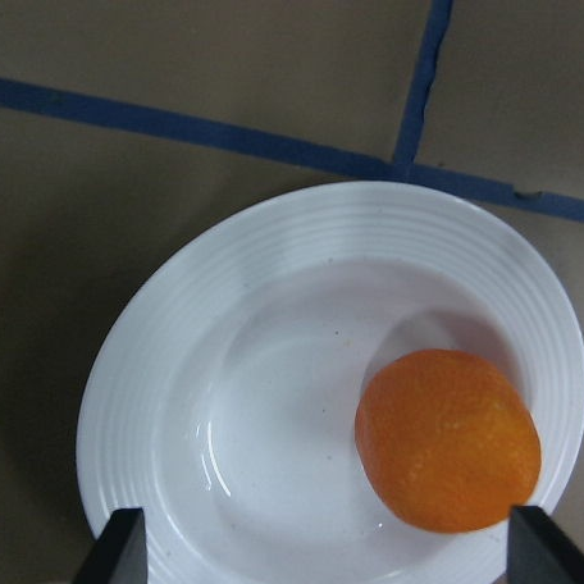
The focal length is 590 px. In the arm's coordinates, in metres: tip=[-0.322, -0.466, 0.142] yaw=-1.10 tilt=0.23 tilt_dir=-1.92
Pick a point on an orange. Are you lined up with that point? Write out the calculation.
Orange: pixel (446, 438)
Going straight down, the gripper lands at: (268, 386)
Gap right in the image ≈ 0.059 m
Gap up in the image ≈ -0.007 m
Image right, in the arm's axes = (cos(yaw), sin(yaw)) = (cos(-1.10), sin(-1.10)) = (0.454, -0.891)
Image up, in the arm's axes = (-sin(yaw), cos(yaw)) = (0.891, 0.454)
Move = gap right × image right + gap up × image up = 0.059 × (0.454, -0.891) + (-0.007) × (0.891, 0.454) = (0.021, -0.056) m
Target = tip + move = (-0.322, -0.466) + (0.021, -0.056) = (-0.301, -0.522) m
Distance to move = √(0.021² + (-0.056)²) = 0.060 m
Lined up (within 0.02 m)? 0.060 ≥ 0.02, so no
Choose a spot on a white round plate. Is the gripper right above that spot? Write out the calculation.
White round plate: pixel (233, 370)
Going straight down, the gripper lands at: (268, 386)
Gap right in the image ≈ -0.015 m
Gap up in the image ≈ 0.009 m
Image right, in the arm's axes = (cos(yaw), sin(yaw)) = (cos(-1.10), sin(-1.10)) = (0.454, -0.891)
Image up, in the arm's axes = (-sin(yaw), cos(yaw)) = (0.891, 0.454)
Move = gap right × image right + gap up × image up = -0.015 × (0.454, -0.891) + 0.009 × (0.891, 0.454) = (0.001, 0.017) m
Target = tip + move = (-0.322, -0.466) + (0.001, 0.017) = (-0.321, -0.449) m
Distance to move = √(0.001² + 0.017²) = 0.017 m
Lined up (within 0.02 m)? 0.017 < 0.02, so yes
